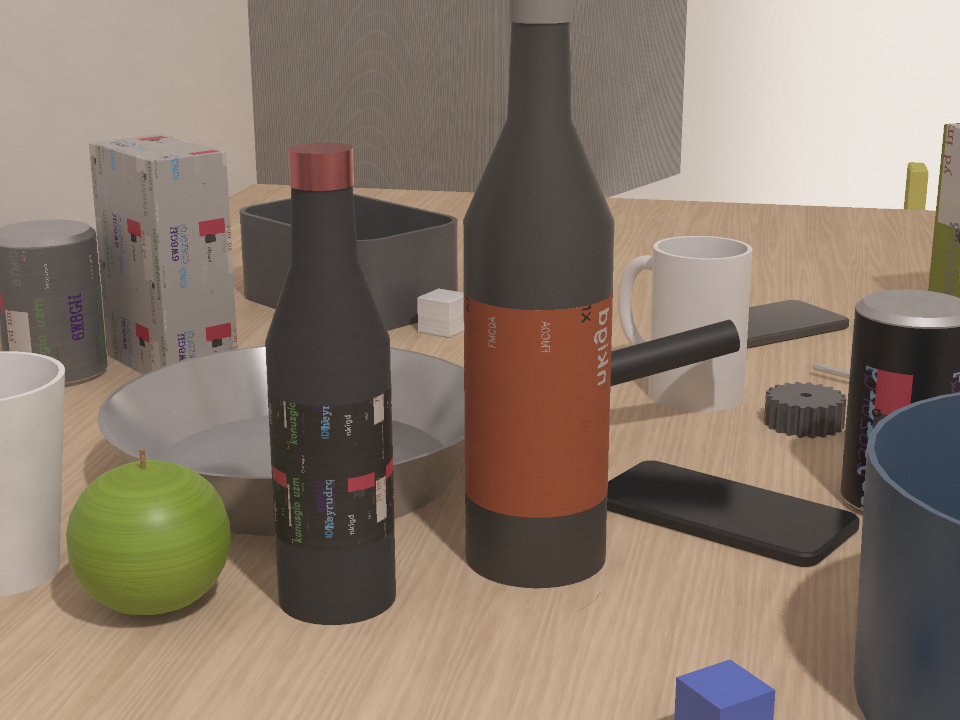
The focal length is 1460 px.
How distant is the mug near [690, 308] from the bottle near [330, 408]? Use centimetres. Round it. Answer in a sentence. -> That's roughly 37 centimetres.
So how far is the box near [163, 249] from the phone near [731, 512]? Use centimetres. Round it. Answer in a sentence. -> It's about 45 centimetres.
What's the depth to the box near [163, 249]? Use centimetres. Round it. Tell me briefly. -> Around 102 centimetres.
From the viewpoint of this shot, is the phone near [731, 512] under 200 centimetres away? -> Yes.
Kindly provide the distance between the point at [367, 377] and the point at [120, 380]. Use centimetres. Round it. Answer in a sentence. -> The distance is about 44 centimetres.
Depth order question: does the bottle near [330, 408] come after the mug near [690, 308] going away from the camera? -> No.
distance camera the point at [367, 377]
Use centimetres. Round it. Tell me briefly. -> Somewhere near 69 centimetres.
